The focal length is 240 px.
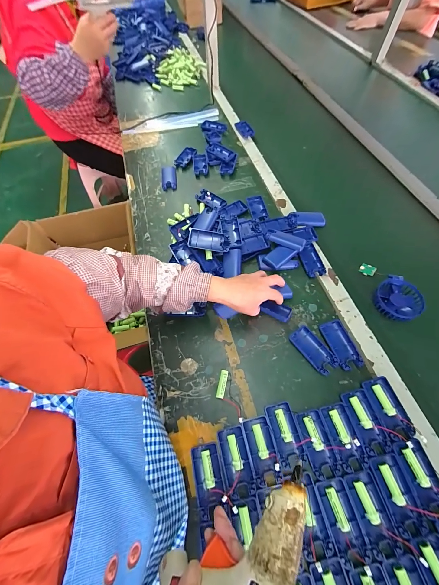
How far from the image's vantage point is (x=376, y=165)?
847 millimetres

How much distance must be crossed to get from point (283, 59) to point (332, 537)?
5.767 feet

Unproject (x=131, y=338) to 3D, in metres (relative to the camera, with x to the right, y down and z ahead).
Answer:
(-0.230, 0.121, 0.634)

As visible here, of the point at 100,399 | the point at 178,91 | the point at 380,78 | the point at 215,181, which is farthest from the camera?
the point at 380,78

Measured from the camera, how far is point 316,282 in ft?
1.802

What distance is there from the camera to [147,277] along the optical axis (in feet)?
1.324

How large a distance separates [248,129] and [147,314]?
76.5cm

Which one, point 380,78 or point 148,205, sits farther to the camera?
point 380,78

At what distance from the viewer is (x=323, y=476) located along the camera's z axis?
369 millimetres

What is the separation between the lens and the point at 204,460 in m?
0.388

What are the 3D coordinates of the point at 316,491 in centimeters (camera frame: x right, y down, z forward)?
(14.5, 30.0, 36.4)

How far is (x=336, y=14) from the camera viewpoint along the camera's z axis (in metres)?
1.676

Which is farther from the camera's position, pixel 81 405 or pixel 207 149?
pixel 207 149

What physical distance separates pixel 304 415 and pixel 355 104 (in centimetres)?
167.8

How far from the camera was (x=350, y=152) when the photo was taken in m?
0.928

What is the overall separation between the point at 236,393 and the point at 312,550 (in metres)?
0.220

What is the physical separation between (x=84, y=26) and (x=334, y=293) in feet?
3.553

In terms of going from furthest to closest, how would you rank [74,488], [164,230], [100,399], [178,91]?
[178,91] → [164,230] → [100,399] → [74,488]

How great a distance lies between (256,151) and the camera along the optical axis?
807mm

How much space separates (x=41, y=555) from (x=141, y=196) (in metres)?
0.749

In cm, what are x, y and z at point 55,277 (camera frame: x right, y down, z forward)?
(-18.2, -1.7, 26.7)

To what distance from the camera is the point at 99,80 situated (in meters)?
1.043
